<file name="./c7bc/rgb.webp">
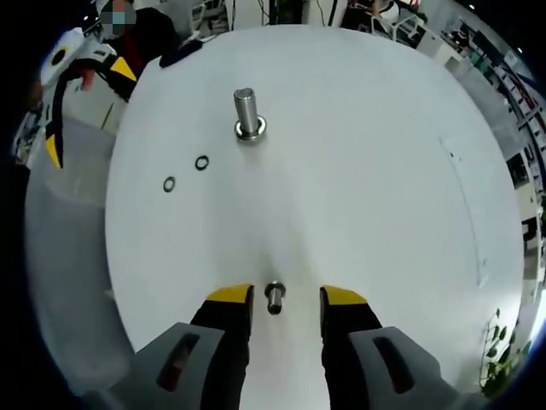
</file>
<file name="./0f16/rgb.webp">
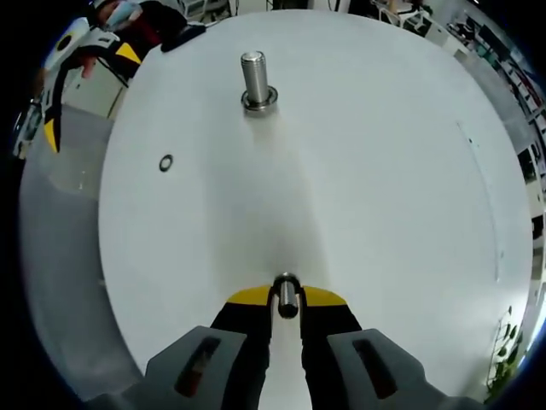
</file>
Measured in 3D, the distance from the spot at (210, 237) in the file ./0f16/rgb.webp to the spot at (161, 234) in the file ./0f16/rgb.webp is 53 millimeters.
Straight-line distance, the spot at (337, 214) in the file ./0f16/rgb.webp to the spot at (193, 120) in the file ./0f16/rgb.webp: 180 millimeters.
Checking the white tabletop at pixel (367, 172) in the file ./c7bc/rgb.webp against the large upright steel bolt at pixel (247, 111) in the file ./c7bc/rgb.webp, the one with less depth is the large upright steel bolt.
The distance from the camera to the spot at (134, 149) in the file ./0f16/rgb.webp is 166 millimeters.
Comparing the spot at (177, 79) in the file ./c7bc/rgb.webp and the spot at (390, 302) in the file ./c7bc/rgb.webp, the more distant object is the spot at (177, 79) in the file ./c7bc/rgb.webp.
